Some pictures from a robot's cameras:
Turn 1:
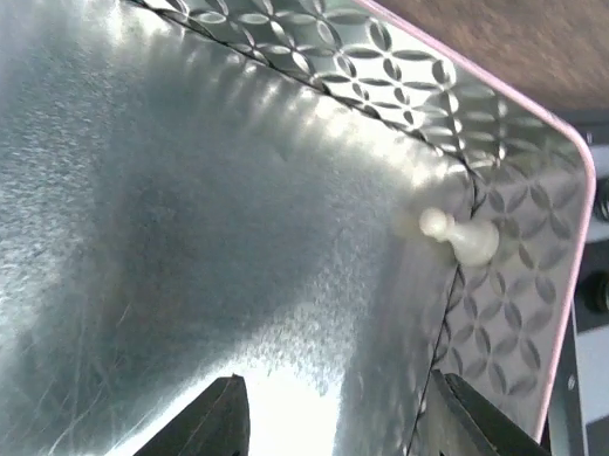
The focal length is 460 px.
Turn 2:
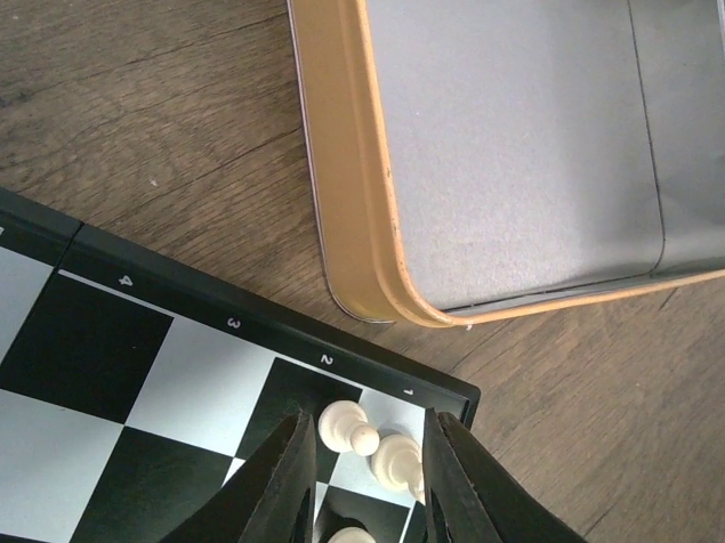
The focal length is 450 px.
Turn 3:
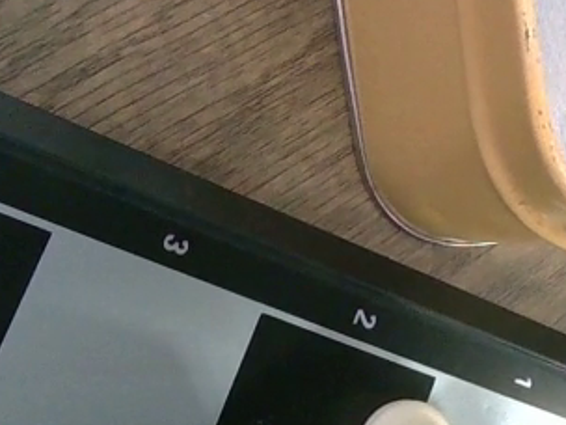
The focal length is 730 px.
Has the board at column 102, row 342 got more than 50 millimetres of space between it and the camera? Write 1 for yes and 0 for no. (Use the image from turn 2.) 1
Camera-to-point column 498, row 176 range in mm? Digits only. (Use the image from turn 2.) 191
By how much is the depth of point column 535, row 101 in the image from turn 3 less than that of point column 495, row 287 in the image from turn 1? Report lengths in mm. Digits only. 51
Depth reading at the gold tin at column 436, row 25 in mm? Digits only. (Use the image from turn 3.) 95
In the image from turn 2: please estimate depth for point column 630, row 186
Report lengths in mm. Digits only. 222
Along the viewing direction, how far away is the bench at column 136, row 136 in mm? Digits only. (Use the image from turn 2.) 143
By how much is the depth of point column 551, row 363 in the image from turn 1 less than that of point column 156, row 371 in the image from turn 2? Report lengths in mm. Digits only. 22
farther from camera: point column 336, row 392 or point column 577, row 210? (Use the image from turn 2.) point column 577, row 210
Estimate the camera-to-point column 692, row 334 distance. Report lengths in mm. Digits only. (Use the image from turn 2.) 237
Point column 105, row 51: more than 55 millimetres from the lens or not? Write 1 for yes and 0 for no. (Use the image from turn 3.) 1
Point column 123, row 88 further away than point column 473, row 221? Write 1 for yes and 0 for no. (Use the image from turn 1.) 0
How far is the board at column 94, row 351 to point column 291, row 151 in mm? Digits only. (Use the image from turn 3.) 47
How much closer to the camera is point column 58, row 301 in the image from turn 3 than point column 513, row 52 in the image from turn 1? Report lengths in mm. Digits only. 58
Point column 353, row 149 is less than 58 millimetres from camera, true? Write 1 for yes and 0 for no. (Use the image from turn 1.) 0
